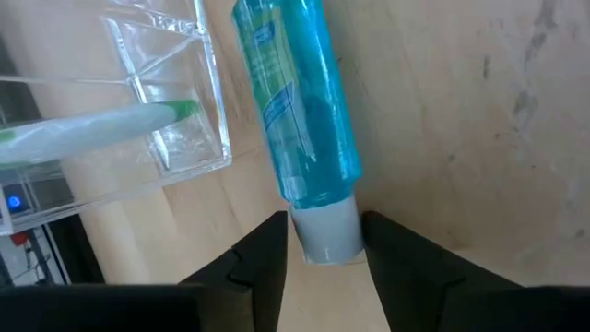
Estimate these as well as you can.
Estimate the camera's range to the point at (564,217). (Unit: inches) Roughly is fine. Somewhere near 3 in.
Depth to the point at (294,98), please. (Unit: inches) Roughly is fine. I'd say 3 in.
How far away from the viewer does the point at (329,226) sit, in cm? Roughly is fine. About 9 cm from the camera.
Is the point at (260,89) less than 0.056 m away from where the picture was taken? No.
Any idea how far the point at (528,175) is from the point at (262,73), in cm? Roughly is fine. Roughly 8 cm in a straight line.
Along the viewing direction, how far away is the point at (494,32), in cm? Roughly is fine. It's about 7 cm away.
